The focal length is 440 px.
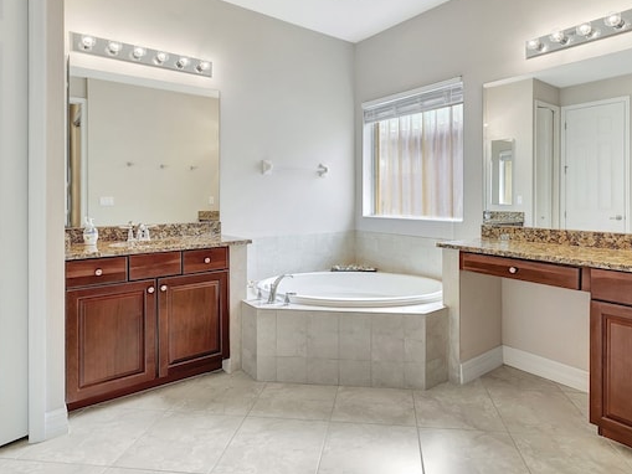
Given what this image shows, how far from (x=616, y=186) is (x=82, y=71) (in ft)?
11.1

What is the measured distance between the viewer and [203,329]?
9.65ft

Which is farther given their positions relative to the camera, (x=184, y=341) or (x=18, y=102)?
(x=184, y=341)

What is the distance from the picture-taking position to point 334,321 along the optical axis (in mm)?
2792

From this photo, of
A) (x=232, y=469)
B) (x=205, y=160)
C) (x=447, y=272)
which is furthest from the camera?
(x=205, y=160)

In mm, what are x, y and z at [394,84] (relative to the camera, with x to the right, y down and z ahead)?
(705, -1359, 3937)

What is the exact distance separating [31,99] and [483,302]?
2835 mm

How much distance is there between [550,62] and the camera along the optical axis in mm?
2729

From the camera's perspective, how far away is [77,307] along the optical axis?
2444mm

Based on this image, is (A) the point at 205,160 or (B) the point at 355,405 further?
(A) the point at 205,160

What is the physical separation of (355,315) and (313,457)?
96 centimetres

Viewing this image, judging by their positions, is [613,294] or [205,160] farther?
[205,160]

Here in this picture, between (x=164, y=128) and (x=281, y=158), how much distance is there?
1009mm

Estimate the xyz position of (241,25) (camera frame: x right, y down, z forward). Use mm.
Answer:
(-594, -1709, 3645)

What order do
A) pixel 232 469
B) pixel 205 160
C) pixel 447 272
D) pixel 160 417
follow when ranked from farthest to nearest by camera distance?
pixel 205 160 → pixel 447 272 → pixel 160 417 → pixel 232 469

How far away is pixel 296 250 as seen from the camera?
4.02 m

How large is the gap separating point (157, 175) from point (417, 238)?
2.13m

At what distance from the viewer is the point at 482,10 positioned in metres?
3.16

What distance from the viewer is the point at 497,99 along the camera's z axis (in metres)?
3.07

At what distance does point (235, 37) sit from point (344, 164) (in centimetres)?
147

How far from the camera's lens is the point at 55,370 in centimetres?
225

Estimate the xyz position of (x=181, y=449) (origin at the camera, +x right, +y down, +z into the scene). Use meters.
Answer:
(-0.62, 1.00, 2.09)

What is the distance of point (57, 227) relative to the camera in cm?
225
